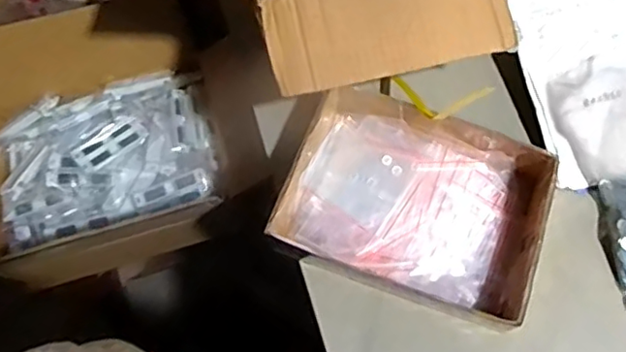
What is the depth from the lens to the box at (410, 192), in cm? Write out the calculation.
Edges: (291, 164), (541, 251)
Actual size across the line of sight ~ 27.3 cm
Size in pixels = sqrt((541 - 291)**2 + (251 - 164)**2) = 265 px
Focal length ~ 600 px
Distance = focal length * actual size / size in pixels = 600 * 27.3 / 265 = 61.8 cm
